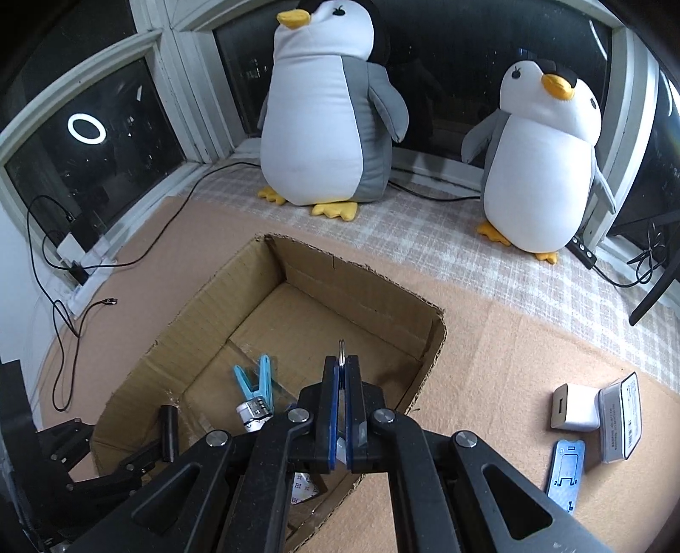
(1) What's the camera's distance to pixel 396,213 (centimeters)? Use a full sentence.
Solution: Looking through the camera, pixel 396,213 is about 30.2 cm away.
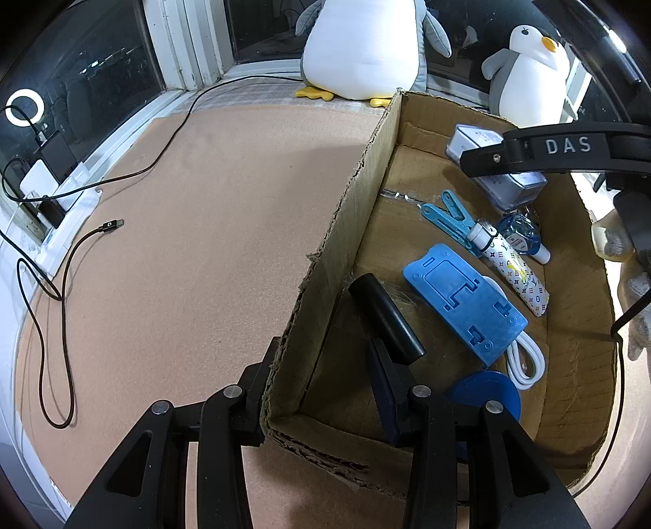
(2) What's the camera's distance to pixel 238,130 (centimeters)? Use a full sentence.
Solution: Looking through the camera, pixel 238,130 is about 24.5 cm away.
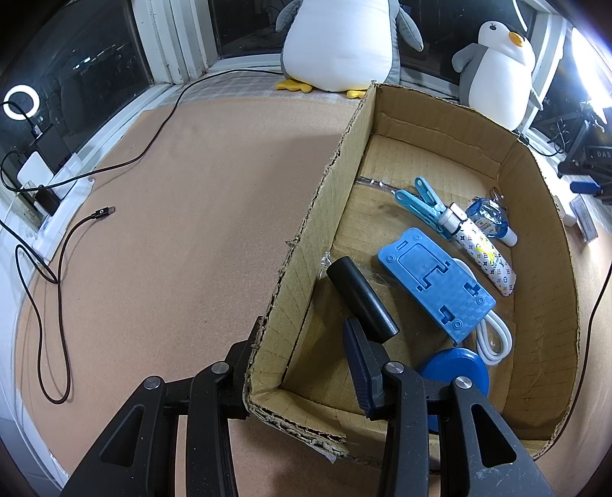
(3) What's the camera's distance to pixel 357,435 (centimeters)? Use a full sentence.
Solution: Looking through the camera, pixel 357,435 is about 6.6 cm away.
